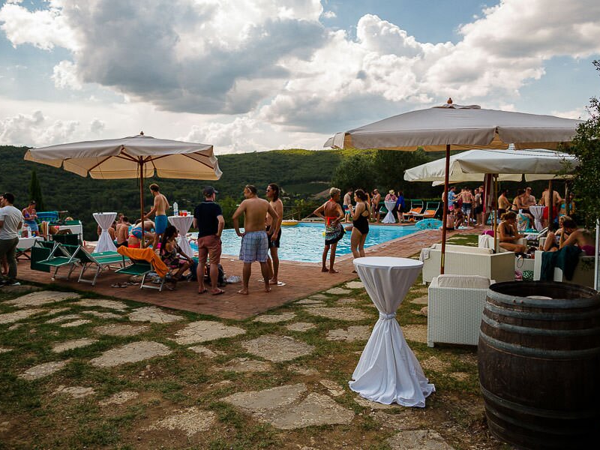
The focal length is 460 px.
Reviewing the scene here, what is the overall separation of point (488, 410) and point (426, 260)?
3831 mm

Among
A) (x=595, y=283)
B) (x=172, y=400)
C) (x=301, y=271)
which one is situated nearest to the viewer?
(x=172, y=400)

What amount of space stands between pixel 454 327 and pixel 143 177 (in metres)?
5.84

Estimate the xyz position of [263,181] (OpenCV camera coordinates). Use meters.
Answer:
(-3.43, -4.07, 43.04)

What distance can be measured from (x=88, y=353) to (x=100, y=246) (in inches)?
275

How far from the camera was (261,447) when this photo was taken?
8.04 ft

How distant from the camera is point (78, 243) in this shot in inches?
308

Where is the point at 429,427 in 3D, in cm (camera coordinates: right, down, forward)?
(75, 118, 267)

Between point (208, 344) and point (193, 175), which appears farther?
point (193, 175)

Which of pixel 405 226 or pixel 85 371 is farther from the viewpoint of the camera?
pixel 405 226

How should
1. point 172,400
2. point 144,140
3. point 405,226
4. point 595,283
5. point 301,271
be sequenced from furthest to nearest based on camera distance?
1. point 405,226
2. point 301,271
3. point 144,140
4. point 595,283
5. point 172,400

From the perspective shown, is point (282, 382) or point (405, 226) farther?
point (405, 226)

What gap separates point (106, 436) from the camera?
2.57m

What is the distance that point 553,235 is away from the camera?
6.21 metres

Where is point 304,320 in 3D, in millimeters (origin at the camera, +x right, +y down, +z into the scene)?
(43, 1013, 4840)

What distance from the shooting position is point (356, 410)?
288cm

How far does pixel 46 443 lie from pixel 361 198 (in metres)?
5.38

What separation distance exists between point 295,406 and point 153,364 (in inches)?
54.6

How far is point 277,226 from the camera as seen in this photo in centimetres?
668

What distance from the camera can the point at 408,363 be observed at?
3.10 meters

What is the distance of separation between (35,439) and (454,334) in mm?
3123

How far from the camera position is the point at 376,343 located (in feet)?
10.5

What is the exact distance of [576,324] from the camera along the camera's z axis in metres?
2.24
